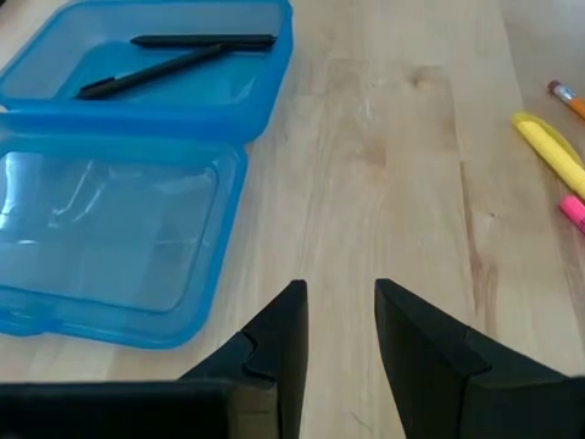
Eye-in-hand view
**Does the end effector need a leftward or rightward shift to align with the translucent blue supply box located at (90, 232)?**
Left

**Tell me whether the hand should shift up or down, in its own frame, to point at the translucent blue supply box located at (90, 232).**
Down

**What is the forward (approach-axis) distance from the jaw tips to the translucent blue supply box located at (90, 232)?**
~14 cm

